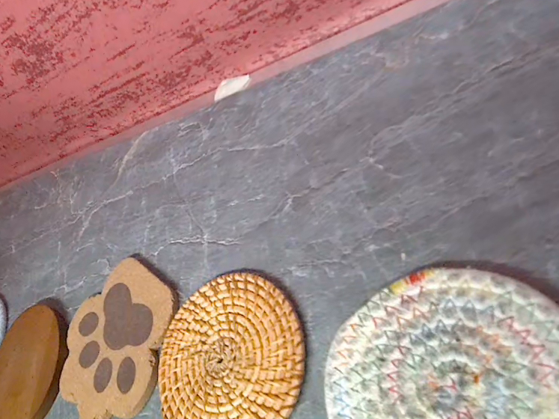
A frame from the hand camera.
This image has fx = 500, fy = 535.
nearer item, point (327, 405) vs point (225, 200): Point (327, 405)
measured depth of point (544, 63): 11.8 in
camera depth of point (126, 66): 17.6 in
range to point (371, 406): 10.2 in
point (319, 196) depth estimate: 13.2 in
depth of point (340, 294): 11.8 in
Euclidean distance point (327, 405) to point (126, 66): 12.8 in
